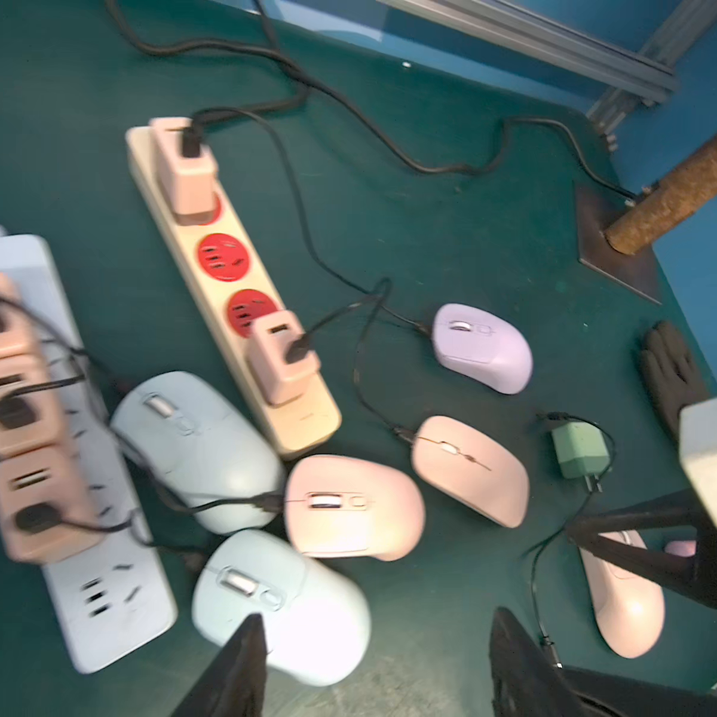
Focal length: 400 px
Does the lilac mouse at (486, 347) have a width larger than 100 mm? No.
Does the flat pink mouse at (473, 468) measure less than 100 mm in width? Yes.
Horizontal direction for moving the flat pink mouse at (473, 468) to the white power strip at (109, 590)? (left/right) Left.
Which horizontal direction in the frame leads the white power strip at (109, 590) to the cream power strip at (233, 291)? Right.
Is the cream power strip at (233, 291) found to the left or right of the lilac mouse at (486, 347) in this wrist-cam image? Left.
